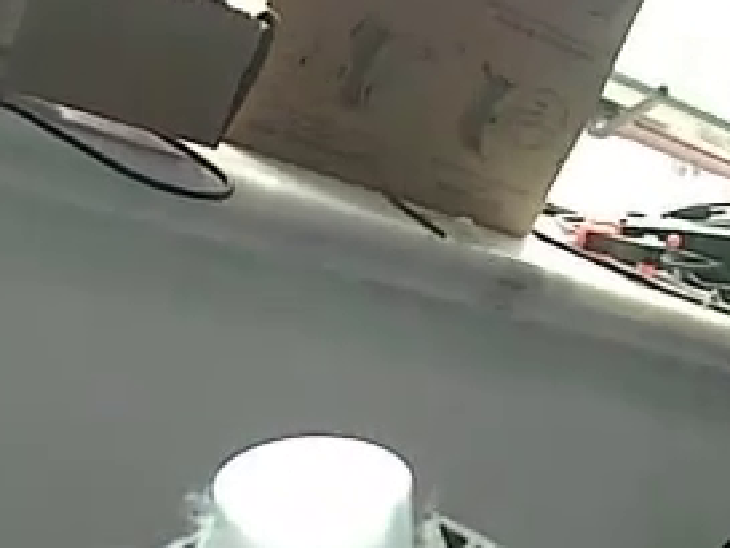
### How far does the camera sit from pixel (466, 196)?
601 mm

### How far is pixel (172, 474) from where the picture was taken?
530 mm

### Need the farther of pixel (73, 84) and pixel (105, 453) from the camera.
pixel (105, 453)

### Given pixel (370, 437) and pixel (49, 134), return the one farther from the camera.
pixel (370, 437)

